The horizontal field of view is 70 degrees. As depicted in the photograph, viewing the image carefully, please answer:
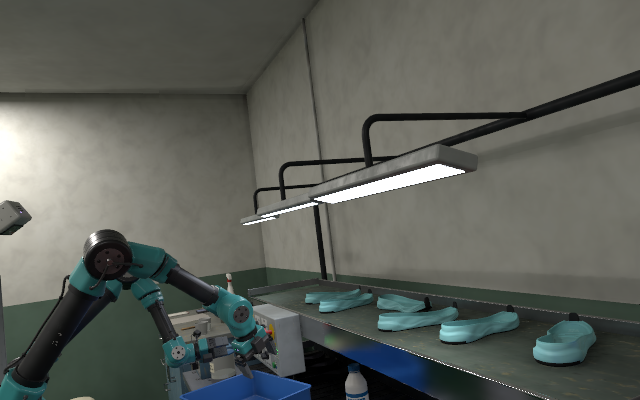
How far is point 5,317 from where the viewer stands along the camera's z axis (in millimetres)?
3329

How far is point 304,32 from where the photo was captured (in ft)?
9.36

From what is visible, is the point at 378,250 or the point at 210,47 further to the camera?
the point at 210,47

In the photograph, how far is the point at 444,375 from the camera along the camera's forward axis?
953mm

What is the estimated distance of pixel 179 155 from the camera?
3939 millimetres

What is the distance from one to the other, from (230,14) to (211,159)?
1.59 meters

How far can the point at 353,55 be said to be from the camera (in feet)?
7.72

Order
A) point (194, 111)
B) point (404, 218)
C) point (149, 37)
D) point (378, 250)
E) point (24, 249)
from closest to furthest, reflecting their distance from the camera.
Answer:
point (404, 218) < point (378, 250) < point (149, 37) < point (24, 249) < point (194, 111)

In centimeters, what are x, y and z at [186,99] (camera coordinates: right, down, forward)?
(-117.0, -88.1, 401.3)

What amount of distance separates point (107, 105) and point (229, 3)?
1.74 meters

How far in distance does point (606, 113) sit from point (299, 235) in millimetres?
2337

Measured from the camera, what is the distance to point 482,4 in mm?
1532

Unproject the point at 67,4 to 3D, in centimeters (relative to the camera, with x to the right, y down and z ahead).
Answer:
(-131.5, -101.8, 238.4)

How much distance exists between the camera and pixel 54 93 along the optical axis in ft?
11.84

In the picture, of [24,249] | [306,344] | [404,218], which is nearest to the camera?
[404,218]

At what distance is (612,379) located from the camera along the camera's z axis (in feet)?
2.56

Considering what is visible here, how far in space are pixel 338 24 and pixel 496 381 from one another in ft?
6.89

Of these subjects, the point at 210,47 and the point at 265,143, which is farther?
the point at 265,143

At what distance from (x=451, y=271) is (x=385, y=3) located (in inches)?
47.60

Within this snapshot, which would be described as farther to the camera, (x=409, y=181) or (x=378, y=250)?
(x=378, y=250)

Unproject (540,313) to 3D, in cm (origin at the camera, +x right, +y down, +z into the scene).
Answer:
(58.8, 30.2, 122.0)

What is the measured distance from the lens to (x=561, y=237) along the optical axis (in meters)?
1.33

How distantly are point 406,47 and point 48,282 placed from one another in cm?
312.6
